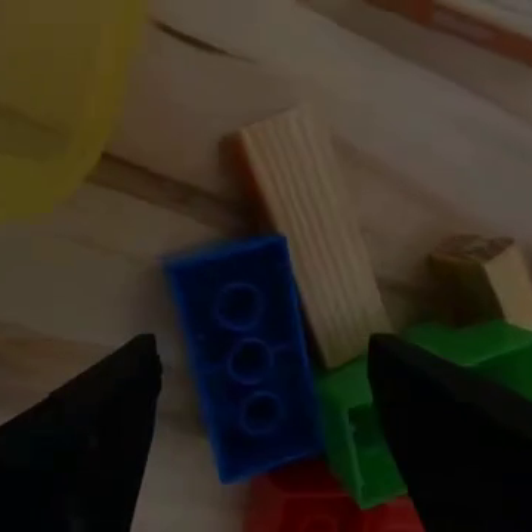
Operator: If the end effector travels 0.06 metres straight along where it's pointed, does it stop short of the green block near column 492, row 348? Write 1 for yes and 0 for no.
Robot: 0
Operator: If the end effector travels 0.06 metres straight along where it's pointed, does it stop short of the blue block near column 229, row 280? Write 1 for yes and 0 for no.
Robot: 0
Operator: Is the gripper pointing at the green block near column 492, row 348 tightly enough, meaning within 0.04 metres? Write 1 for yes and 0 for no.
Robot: 0
